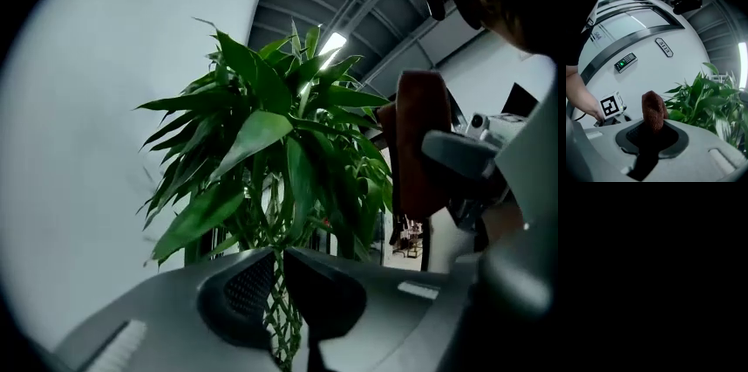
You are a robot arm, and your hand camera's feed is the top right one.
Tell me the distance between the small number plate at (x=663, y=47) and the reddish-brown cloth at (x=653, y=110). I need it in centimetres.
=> 66.6 cm
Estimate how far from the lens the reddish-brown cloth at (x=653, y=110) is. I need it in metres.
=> 0.083 m
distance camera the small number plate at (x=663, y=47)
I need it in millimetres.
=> 490 mm
